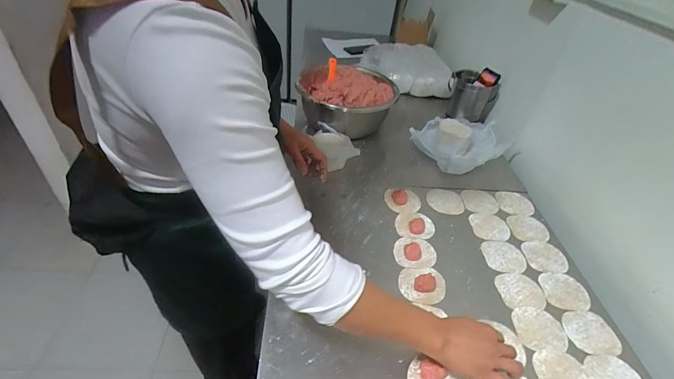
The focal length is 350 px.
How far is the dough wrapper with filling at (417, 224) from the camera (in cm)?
74.2
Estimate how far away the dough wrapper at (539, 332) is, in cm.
58.7
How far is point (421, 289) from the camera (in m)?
0.618
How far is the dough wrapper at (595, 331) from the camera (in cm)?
58.7
